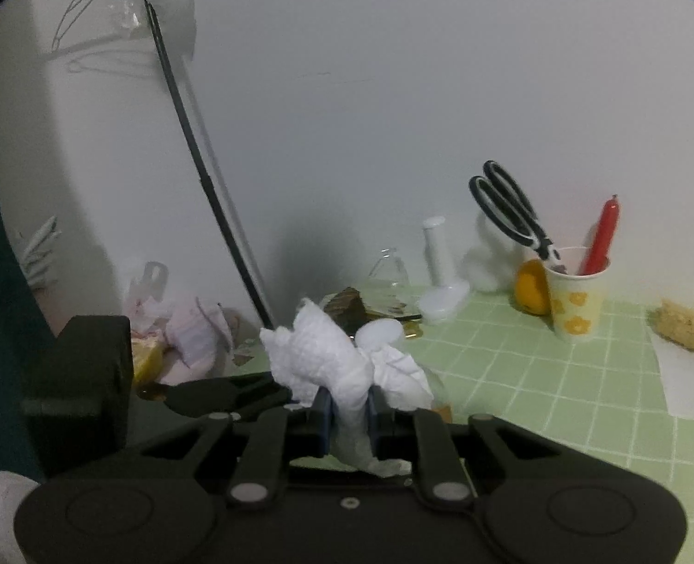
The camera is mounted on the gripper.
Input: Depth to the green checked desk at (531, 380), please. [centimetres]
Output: I'd say 26.9 cm.
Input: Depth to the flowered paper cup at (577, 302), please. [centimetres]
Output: I'd say 26.4 cm.
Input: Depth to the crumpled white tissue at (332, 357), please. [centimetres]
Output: I'd say 13.3 cm.
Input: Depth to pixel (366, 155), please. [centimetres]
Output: I'd say 47.0 cm.
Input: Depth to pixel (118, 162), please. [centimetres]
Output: I'd say 66.5 cm.
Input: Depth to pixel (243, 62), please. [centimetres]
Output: I'd say 53.5 cm.
